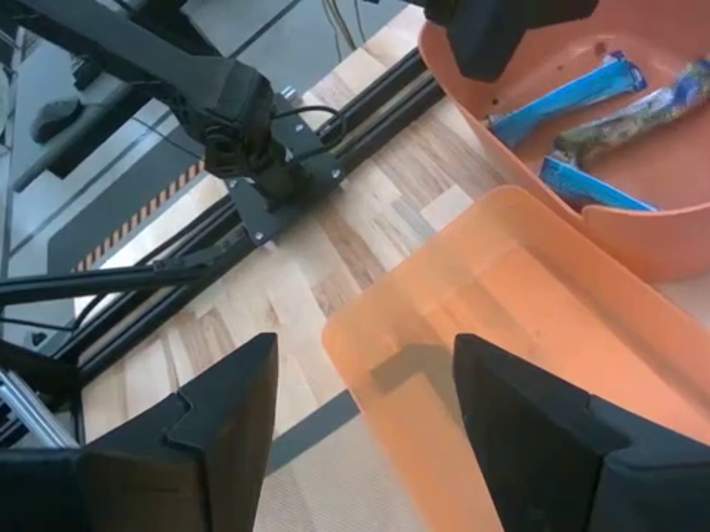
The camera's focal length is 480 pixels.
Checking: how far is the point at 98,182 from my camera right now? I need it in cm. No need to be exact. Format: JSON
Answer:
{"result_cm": 264}
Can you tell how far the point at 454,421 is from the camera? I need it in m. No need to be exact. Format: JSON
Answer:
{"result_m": 0.36}
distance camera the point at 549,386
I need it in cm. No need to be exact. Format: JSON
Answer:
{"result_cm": 8}
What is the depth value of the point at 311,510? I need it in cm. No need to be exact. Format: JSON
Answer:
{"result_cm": 37}
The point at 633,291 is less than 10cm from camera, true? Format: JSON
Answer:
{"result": false}
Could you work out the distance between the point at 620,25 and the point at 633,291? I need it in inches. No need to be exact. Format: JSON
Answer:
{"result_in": 11}
